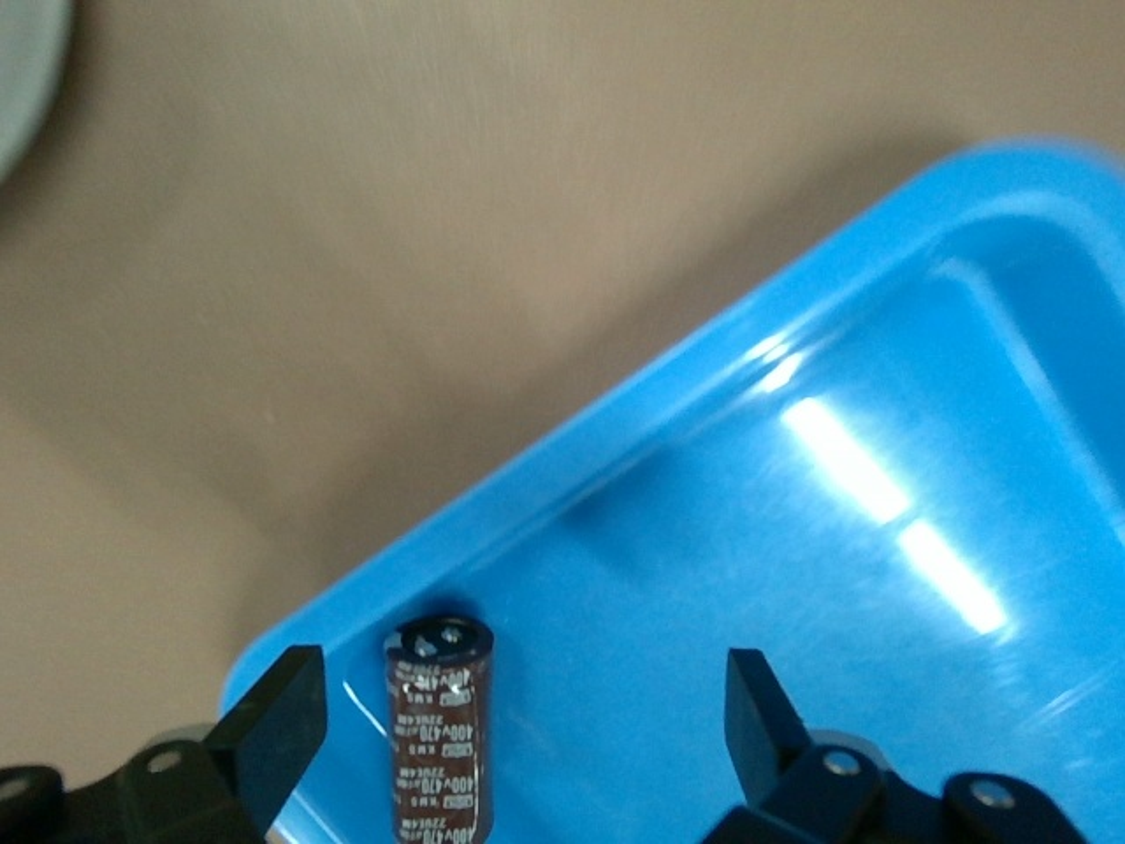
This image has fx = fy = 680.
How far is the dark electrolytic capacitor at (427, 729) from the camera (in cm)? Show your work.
Physical size ~ 2.6 cm
Endpoints: (391, 729), (487, 729)
Apparent size = 487 - 391 = 96 px
Depth = focal length * physical size / apparent size = 680 * 2.6 / 96 = 18.4 cm
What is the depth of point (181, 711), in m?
0.213
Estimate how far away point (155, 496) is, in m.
0.199
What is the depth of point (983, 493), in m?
0.185
